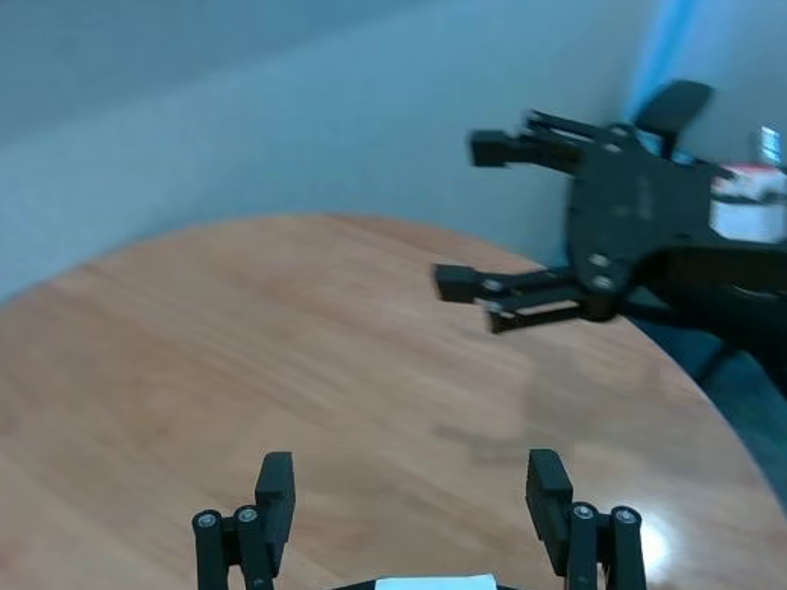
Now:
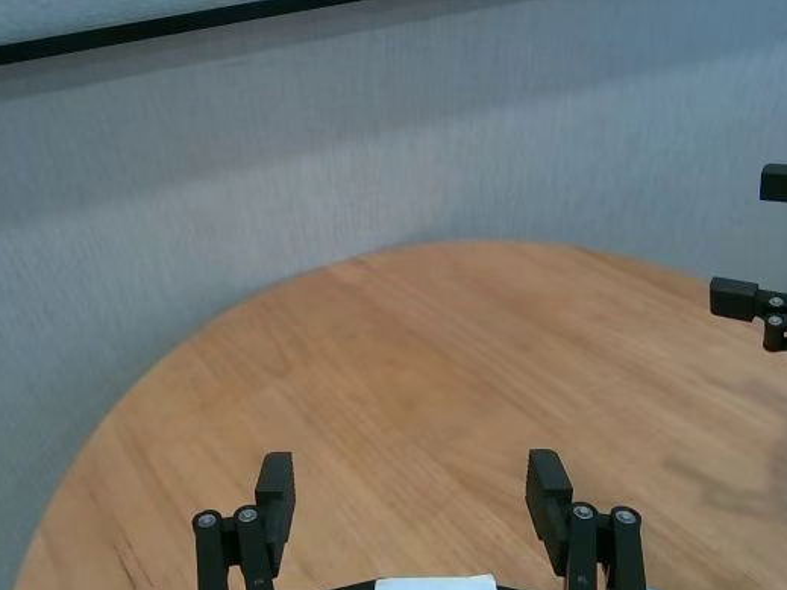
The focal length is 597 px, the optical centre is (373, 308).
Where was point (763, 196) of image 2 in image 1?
[474, 163]
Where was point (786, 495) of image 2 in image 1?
[538, 435]
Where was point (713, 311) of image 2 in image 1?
[441, 298]
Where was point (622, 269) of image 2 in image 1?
[373, 230]
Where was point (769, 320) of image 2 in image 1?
[488, 306]
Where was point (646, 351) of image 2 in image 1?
[404, 315]
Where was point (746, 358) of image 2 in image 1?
hidden
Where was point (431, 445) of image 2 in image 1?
[196, 473]
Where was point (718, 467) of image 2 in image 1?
[480, 423]
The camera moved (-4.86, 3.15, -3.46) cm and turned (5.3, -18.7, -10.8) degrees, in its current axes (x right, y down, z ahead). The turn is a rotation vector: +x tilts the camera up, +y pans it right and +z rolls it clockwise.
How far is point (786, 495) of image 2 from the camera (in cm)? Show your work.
Same point in image 1: (538, 435)
Lens distortion: small
Without the rotation = (538, 435) rotated by (-5.3, 18.7, 10.8) degrees = (746, 575)
Parallax in y = 575 - 495 = 80 px
Pixels from centre = 575 - 308 = 267 px
Depth = (focal length * move down - pixels from centre * move ahead) / parallax = (597 * 3.15 - 267 * (-3.46)) / 80 = (1880.55 - (-923.82)) / 80 = 2804.37 / 80 = 35.1 cm
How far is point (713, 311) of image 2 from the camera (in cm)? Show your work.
Same point in image 1: (441, 298)
Lens distortion: small
Without the rotation = (441, 298) rotated by (-5.3, 18.7, 10.8) degrees = (649, 389)
Parallax in y = 389 - 311 = 78 px
Pixels from centre = 389 - 308 = 81 px
Depth = (focal length * move down - pixels from centre * move ahead) / parallax = (597 * 3.15 - 81 * (-3.46)) / 78 = (1880.55 - (-280.26)) / 78 = 2160.81 / 78 = 27.7 cm
